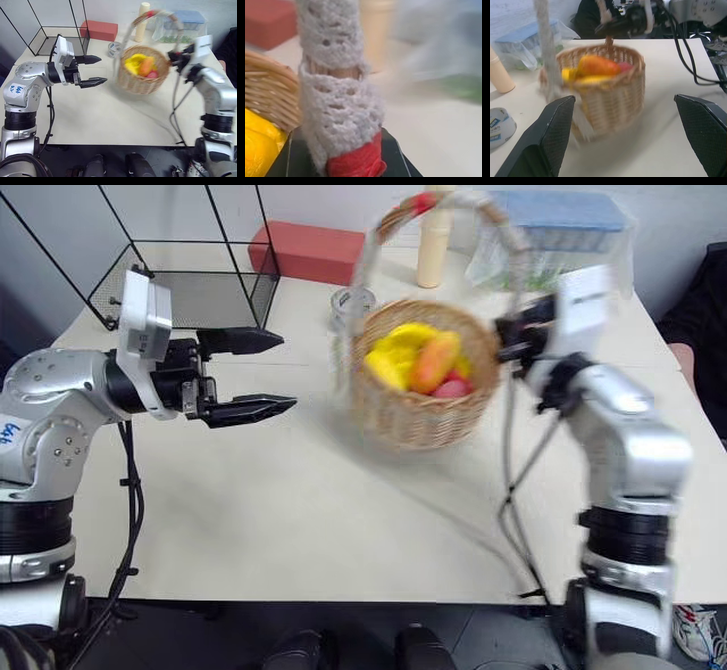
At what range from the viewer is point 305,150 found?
0.067 metres

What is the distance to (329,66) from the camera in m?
0.060

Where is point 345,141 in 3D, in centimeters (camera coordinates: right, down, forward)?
(-0.4, 1.1, 6.0)

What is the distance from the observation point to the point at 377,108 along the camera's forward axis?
0.210 feet

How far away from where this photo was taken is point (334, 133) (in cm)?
6.0

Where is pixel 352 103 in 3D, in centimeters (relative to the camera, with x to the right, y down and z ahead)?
(-0.2, 0.3, 6.0)

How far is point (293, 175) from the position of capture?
0.060m

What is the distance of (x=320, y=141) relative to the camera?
0.201 ft

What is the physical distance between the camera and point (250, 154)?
0.132 m

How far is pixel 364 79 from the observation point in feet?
0.207

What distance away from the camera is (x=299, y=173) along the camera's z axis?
0.200ft

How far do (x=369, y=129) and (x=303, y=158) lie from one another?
1.7cm

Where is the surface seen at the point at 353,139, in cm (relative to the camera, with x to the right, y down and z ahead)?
(-0.2, 1.1, 6.1)
